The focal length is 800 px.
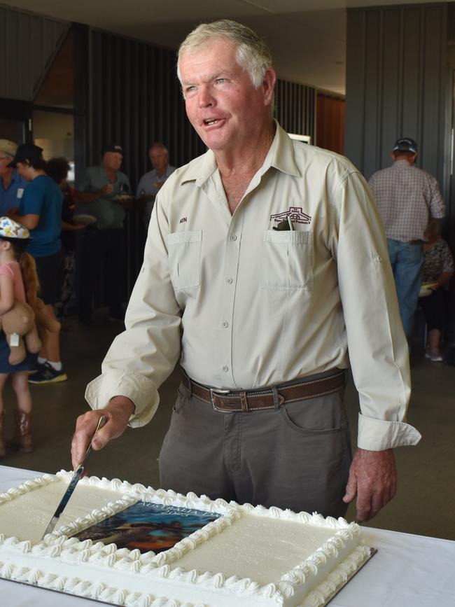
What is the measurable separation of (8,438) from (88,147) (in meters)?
5.29

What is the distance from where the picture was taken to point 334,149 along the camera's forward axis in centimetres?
1557

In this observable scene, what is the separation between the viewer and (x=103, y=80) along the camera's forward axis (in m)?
9.28

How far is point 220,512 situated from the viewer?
1538 millimetres

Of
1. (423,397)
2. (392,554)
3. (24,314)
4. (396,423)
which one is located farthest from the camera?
(423,397)

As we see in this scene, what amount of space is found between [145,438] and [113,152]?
14.1 ft

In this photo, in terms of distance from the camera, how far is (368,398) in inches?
68.3

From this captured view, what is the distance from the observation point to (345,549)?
4.47ft

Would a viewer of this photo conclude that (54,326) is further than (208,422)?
Yes

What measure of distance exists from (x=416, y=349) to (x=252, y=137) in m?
5.75

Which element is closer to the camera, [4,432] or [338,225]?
[338,225]

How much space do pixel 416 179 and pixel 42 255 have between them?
9.59 feet

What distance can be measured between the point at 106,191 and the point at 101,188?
77 millimetres

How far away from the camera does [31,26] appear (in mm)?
8297

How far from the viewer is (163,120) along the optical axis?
10.2 metres

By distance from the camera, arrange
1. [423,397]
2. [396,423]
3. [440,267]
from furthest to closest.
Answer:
[440,267] > [423,397] > [396,423]

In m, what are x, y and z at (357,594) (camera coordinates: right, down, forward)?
(0.21, 0.46, 1.27)

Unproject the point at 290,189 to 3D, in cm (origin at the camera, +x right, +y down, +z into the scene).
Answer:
(14, -26, 180)

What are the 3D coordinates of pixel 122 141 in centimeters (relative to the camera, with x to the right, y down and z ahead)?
(-127, -195, 962)

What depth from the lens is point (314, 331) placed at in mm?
1785

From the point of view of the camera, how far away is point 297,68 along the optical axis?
11.9m

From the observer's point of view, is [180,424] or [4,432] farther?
[4,432]

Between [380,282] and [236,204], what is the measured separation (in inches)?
15.1
